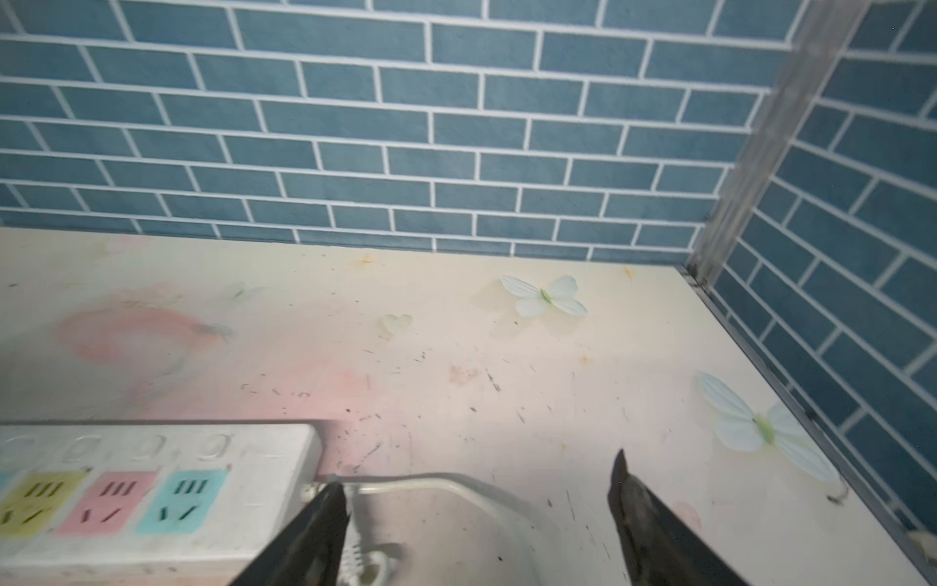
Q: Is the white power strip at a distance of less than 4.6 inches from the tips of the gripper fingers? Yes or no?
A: No.
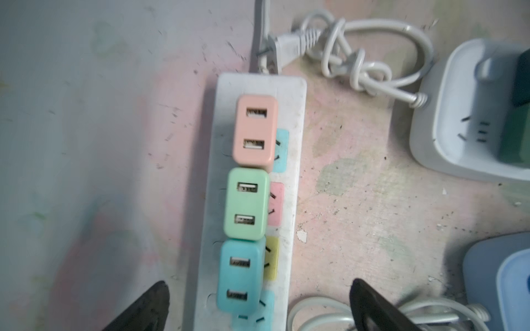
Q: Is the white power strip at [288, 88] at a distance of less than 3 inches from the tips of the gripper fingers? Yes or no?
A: No.
